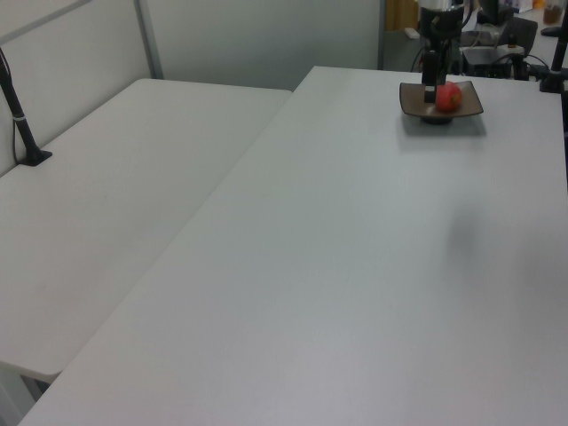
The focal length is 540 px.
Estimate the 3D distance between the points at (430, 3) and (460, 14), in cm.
6.0
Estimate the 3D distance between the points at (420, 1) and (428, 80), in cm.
13.8
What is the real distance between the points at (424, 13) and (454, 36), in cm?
6.8
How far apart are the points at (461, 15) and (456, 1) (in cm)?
3.8
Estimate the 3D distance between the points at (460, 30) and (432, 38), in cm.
5.2
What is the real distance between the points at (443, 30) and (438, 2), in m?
0.052
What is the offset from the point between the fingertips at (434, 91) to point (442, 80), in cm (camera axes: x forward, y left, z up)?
2.5, -2.3, 2.9
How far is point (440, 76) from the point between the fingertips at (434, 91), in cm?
4.6
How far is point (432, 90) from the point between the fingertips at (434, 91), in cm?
6.2
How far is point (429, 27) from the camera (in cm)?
97.0
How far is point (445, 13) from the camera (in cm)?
95.3
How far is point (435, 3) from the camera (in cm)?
93.6
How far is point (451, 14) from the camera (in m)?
0.947
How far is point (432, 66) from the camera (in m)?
0.970
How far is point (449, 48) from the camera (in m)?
1.018
